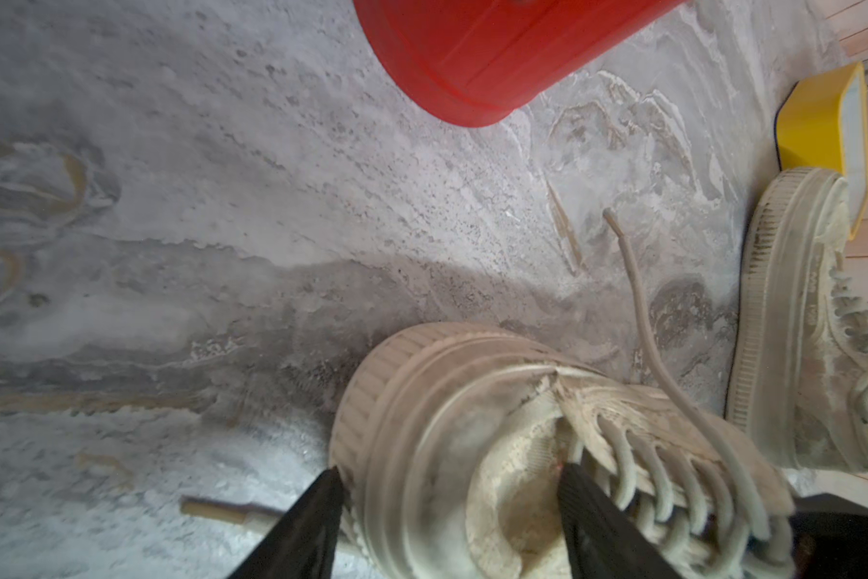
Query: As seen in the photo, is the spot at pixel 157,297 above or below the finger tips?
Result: In the photo, the spot at pixel 157,297 is above the finger tips.
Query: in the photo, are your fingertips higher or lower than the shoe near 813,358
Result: In the photo, the fingertips appear lower than the shoe near 813,358.
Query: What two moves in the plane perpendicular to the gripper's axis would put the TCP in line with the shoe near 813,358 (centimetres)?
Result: The gripper should go 28.1 centimetres right and 6.6 centimetres down.
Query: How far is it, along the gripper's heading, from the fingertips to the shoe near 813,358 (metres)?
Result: Roughly 0.141 metres ahead of the tips.
